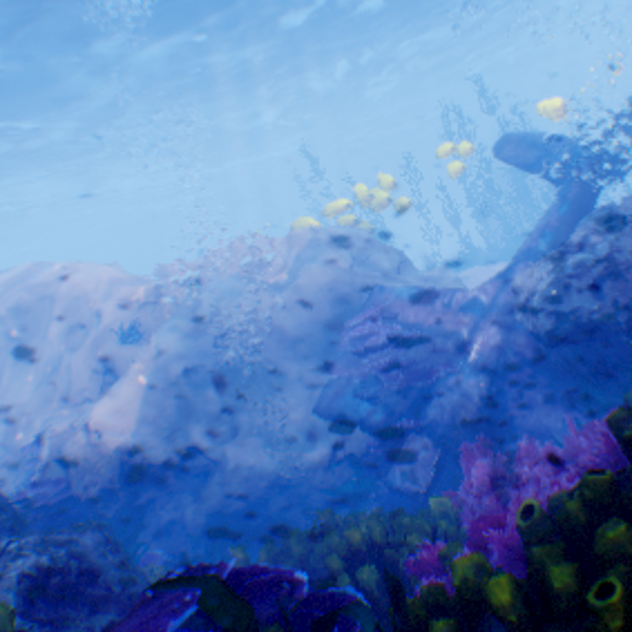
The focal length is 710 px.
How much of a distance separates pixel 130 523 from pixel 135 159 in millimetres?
37319

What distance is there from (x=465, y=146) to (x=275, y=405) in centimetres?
880

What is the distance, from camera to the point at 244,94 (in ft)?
127

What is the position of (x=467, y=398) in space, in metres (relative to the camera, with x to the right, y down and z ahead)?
(2.36, 1.20, 10.92)

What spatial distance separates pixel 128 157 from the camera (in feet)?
147

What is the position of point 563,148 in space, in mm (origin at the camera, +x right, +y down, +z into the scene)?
(5400, -3640, 14572)

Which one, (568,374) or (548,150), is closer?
(568,374)

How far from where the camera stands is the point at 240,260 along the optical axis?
16283mm

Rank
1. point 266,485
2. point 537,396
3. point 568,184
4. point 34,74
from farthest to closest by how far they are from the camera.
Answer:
point 34,74 > point 568,184 > point 266,485 > point 537,396

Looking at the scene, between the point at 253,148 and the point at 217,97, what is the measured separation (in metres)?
20.3

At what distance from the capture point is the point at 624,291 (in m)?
9.07

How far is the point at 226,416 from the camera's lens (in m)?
12.4

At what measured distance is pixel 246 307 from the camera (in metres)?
13.8

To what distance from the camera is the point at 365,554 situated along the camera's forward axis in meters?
5.44

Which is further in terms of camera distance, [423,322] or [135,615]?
[423,322]

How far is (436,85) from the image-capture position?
189 ft

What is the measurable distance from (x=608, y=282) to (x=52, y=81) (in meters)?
23.9

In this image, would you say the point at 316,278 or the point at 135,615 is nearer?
the point at 135,615

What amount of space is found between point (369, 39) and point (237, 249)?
2327 cm

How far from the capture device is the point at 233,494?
39.0ft

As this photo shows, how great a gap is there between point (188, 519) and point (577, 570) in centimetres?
1015

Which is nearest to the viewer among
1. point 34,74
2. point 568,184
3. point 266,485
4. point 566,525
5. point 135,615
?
point 566,525

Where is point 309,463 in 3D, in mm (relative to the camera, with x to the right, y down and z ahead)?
(-11, 2197, 11714)
